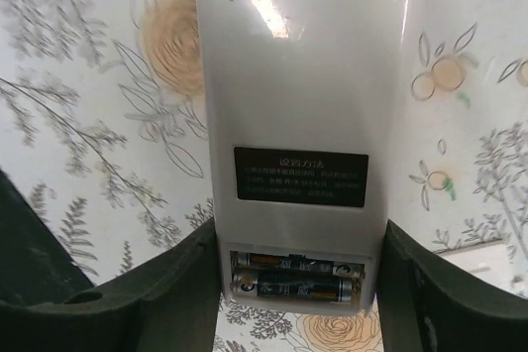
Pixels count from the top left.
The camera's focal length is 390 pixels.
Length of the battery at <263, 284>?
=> 0.039 m
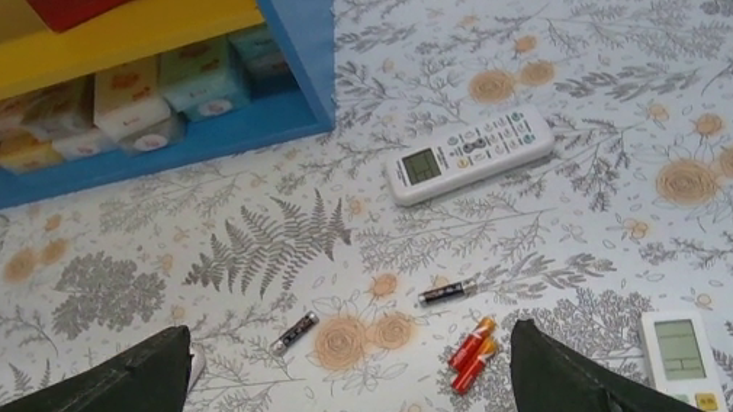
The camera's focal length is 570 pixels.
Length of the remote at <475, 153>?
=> 0.131 m
